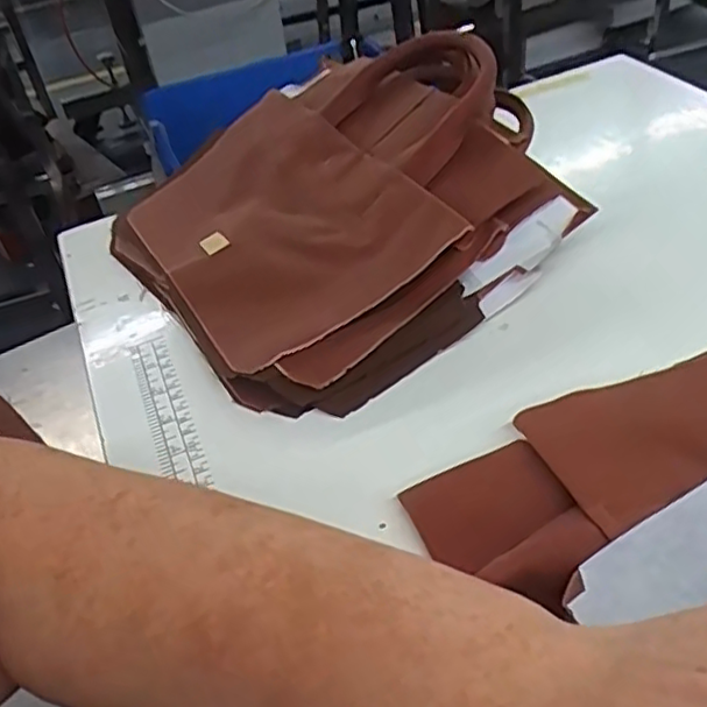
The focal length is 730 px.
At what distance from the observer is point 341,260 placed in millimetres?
422

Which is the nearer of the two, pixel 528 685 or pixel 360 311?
pixel 528 685

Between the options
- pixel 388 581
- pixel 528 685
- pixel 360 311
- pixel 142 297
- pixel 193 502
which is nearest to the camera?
pixel 528 685

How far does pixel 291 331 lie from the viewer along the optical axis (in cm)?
39.2

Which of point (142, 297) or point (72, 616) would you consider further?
point (142, 297)

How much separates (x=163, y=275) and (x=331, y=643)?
0.965 ft

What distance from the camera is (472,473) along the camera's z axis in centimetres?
34.0

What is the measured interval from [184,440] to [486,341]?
17.3 cm

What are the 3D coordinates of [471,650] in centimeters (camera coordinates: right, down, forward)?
(3.5, 8.9, 21.8)

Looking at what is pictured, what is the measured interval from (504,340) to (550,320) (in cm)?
3.0

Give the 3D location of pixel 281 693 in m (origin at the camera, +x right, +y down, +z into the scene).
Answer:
(-0.023, 0.109, 0.233)

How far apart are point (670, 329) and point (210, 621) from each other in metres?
0.312

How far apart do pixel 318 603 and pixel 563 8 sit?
96.04 inches

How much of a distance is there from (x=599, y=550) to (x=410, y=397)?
0.129m

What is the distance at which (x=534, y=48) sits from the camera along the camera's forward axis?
222.6 centimetres

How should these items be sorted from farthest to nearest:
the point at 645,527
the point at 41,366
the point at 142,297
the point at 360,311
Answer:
the point at 41,366 → the point at 142,297 → the point at 360,311 → the point at 645,527

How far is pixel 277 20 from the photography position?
1.594m

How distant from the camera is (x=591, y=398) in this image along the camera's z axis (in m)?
0.355

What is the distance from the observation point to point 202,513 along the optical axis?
262mm

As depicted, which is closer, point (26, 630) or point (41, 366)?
point (26, 630)

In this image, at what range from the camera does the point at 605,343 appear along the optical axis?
0.415 metres

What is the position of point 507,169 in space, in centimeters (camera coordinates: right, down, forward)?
(9.0, -10.8, 42.8)

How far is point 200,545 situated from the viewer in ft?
0.821
